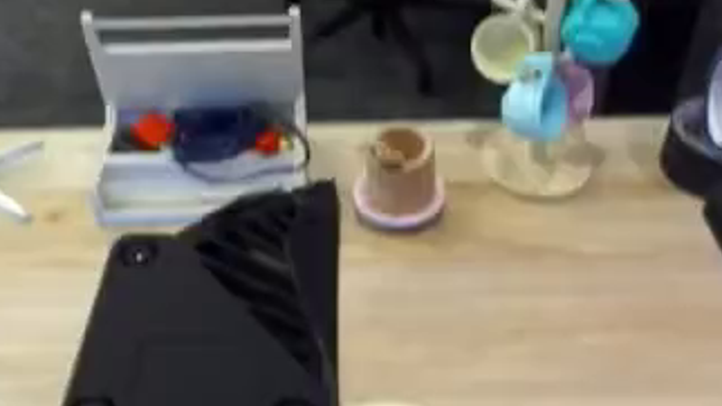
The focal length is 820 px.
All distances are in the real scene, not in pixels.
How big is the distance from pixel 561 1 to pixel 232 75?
11.33 inches

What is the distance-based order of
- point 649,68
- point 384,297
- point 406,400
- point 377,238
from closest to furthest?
1. point 406,400
2. point 384,297
3. point 377,238
4. point 649,68

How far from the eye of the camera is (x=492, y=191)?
2.422 feet

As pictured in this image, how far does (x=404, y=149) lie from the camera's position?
0.691 metres

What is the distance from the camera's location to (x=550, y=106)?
66.0 centimetres

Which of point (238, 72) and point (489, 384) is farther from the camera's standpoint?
point (238, 72)

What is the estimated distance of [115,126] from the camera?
74.0 centimetres

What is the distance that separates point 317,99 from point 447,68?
395 millimetres

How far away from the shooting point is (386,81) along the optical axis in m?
2.302

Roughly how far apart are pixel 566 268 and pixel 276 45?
303mm

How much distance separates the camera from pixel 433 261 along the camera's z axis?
67.8cm

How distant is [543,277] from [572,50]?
7.21 inches

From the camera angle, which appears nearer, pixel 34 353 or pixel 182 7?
pixel 34 353

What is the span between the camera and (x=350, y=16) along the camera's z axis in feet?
7.776

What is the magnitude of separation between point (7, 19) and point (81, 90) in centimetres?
54.4

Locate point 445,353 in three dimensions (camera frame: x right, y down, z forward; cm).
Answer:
(6.2, 11.0, 61.3)

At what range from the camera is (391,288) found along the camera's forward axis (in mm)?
656

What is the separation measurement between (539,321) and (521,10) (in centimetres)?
24.8

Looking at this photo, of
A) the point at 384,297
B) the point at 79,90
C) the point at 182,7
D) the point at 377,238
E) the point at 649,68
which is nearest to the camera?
the point at 384,297

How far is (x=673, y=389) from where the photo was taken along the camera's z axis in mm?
591

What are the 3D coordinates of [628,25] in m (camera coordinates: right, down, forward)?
(0.207, -0.137, 0.629)

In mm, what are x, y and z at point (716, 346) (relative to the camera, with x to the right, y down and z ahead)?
(261, 105, 618)
